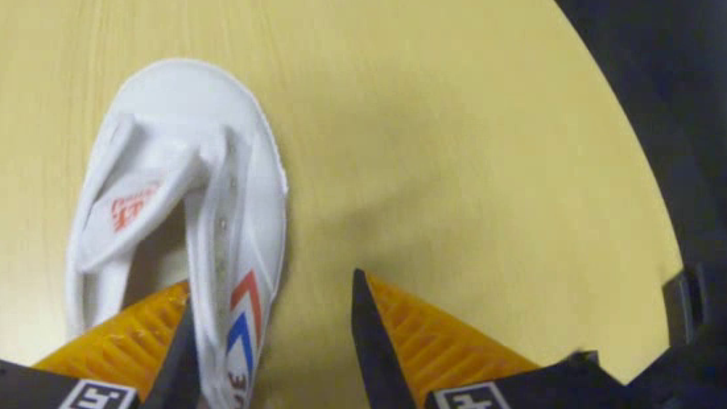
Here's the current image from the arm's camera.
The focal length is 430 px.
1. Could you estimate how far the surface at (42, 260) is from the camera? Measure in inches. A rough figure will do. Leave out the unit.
6
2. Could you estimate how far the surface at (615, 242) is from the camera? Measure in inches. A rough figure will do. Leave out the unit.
11
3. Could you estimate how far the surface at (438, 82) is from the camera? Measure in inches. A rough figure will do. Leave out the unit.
11
